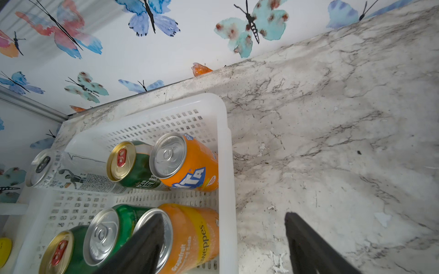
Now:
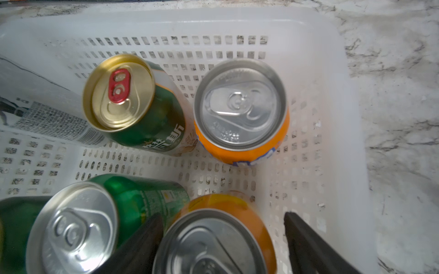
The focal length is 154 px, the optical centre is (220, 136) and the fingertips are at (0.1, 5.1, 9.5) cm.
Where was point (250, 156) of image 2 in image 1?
[176, 179]
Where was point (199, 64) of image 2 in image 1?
[167, 131]
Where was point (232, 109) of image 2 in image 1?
[164, 158]
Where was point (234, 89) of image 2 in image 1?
[166, 148]
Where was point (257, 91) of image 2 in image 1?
[175, 147]
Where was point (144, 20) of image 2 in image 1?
[136, 117]
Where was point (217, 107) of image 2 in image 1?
[159, 159]
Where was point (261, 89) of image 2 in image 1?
[177, 145]
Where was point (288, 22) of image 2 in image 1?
[200, 102]
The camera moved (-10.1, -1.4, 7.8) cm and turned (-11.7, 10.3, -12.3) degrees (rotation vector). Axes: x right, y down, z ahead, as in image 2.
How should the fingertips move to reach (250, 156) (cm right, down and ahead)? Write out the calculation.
Same point in image 1: (176, 179)
Lens distortion: small
Corrected for the turn = (176, 179) rotated by (11.7, -10.3, 12.3) degrees = (141, 135)
Disparity in x = 141 - 250 = -109 px
Pixels from centre = 141 - 220 = -79 px
Depth = (focal length × move right - pixels from centre × move ahead) / disparity = (154 × (-10.1) - (-79) × 7.8) / (-109) = (-1555.4 - (-616.2)) / (-109) = -939.2 / (-109) = 8.6 cm
Right of the camera = (x - centre x) × depth / focal length = (250 - 220) × 8.6 / 154 = 1.7 cm
Down from the camera = (y - centre y) × depth / focal length = (156 - 136) × 8.6 / 154 = 1.1 cm
From the fingertips = (right, down, depth) - fingertips = (1.7, 1.1, 8.6) - (0.1, 5.1, 9.5) = (1.6, -4.0, -0.9) cm
Between the fingers? no
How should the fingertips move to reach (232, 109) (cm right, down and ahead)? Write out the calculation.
Same point in image 1: (164, 158)
Lens distortion: small
Corrected for the turn = (164, 158) rotated by (11.7, -10.3, 12.3) degrees = (130, 110)
Disparity in x = 130 - 232 = -102 px
Pixels from centre = 130 - 220 = -90 px
Depth = (focal length × move right - pixels from centre × move ahead) / disparity = (154 × (-10.1) - (-90) × 7.8) / (-102) = (-1555.4 - (-702)) / (-102) = -853.4 / (-102) = 8.4 cm
Right of the camera = (x - centre x) × depth / focal length = (232 - 220) × 8.4 / 154 = 0.7 cm
Down from the camera = (y - centre y) × depth / focal length = (109 - 136) × 8.4 / 154 = -1.5 cm
From the fingertips = (right, down, depth) - fingertips = (0.7, -1.5, 8.4) - (0.1, 5.1, 9.5) = (0.6, -6.6, -1.1) cm
Between the fingers? no
